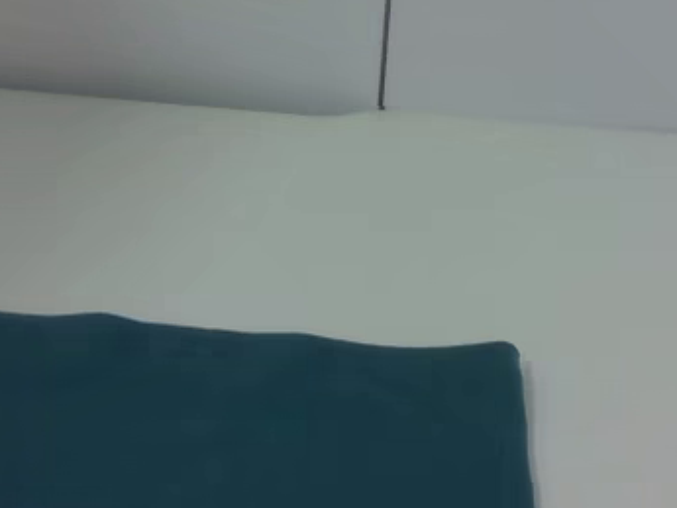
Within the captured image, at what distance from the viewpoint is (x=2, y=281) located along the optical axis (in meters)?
0.61

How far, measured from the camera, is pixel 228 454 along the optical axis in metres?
0.50

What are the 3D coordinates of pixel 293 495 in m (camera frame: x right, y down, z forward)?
(-0.018, 0.097, 0.483)

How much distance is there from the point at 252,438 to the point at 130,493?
5.9 centimetres

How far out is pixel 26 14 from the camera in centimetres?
80.0

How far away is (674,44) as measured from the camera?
76.5 cm

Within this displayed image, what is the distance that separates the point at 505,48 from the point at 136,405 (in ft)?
1.24

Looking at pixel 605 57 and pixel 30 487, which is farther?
pixel 605 57

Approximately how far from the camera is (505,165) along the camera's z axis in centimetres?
76.5

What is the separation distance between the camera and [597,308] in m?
0.62

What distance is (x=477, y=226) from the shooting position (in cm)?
69.1

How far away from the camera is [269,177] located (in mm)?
734

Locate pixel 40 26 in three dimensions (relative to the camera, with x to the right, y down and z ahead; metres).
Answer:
(-0.204, -0.156, 0.805)

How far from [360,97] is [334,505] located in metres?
0.39

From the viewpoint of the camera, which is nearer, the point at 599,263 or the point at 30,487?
the point at 30,487

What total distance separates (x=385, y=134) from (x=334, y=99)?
45 millimetres

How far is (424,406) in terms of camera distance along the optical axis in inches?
21.15

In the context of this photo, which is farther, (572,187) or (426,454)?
(572,187)

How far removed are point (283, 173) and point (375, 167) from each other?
6.0 cm

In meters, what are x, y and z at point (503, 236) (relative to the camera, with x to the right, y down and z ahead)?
(0.095, -0.010, 0.683)

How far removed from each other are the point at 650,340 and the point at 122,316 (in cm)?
26.2
